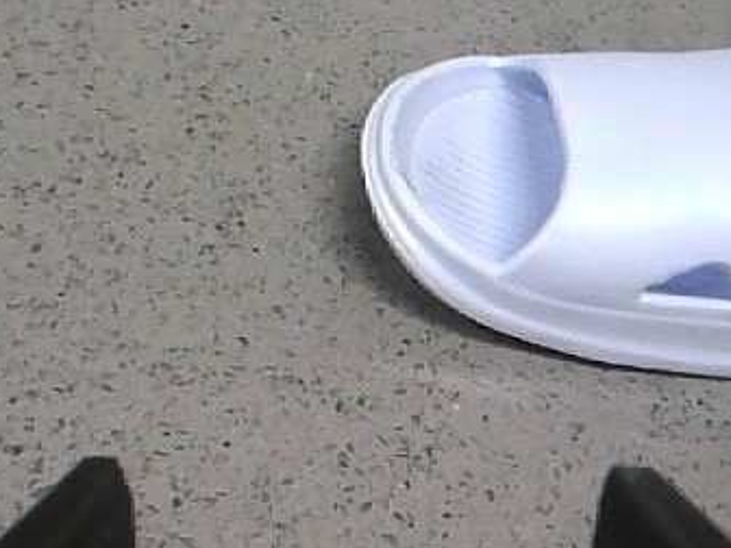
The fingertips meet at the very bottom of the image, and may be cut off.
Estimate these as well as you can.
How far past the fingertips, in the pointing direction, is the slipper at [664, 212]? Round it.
16 centimeters
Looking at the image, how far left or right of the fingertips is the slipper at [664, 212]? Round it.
right 8 centimeters
